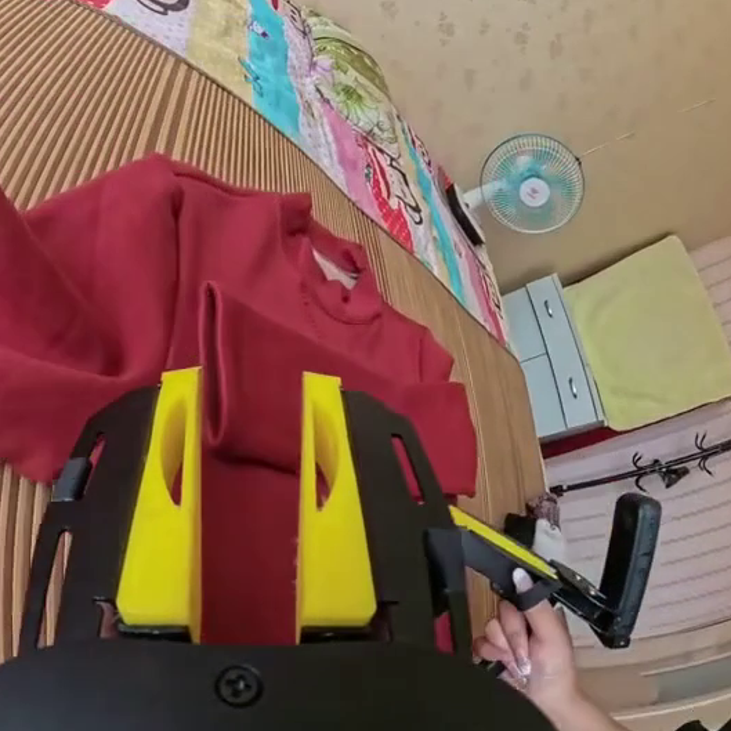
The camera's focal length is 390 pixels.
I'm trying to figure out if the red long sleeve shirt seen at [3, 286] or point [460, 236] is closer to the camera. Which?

red long sleeve shirt seen at [3, 286]

